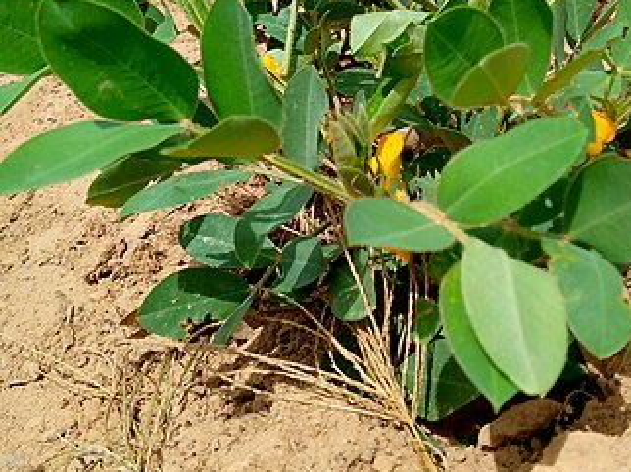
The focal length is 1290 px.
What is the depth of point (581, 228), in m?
0.39
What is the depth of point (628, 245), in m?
0.38
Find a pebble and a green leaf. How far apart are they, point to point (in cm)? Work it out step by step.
Pebble: pixel (520, 424), depth ≈ 44.8 cm
Green leaf: pixel (114, 63), depth ≈ 38.1 cm
Offset across the image ≈ 17.5 cm
Depth offset = 44.8 - 38.1 = 6.7 cm
Distance = √(offset across the image² + depth offset²) = √(17.5² + 6.7²) = 18.7 cm
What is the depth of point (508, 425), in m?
0.45
